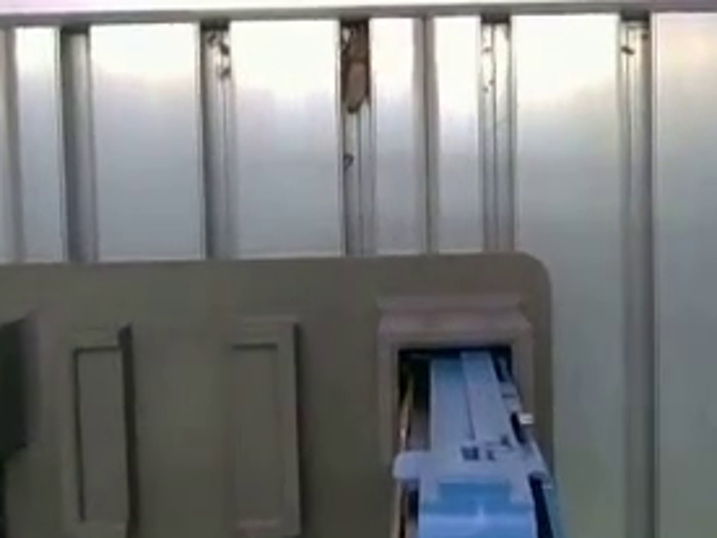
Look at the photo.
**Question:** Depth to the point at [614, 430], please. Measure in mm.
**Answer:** 297 mm

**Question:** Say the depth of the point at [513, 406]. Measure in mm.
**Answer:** 204 mm

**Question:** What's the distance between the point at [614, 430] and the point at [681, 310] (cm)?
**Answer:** 4.0 cm

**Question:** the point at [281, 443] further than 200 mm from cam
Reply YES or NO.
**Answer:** YES

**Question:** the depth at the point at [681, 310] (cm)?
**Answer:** 29.2 cm

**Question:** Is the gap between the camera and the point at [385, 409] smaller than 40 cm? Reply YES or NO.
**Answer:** YES

